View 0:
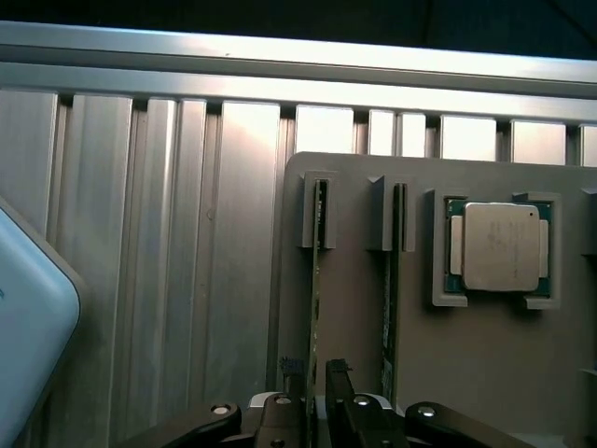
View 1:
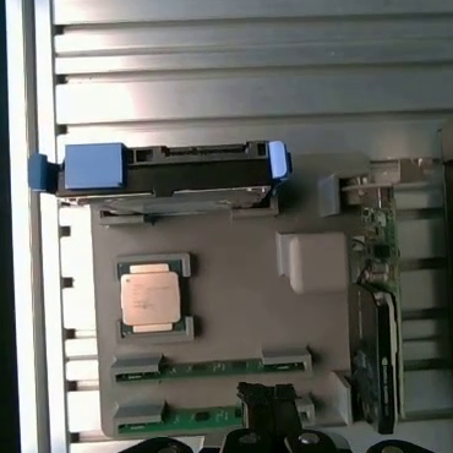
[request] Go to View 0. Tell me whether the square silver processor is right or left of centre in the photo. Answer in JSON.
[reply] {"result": "right"}
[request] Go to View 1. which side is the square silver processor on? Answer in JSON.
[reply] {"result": "left"}
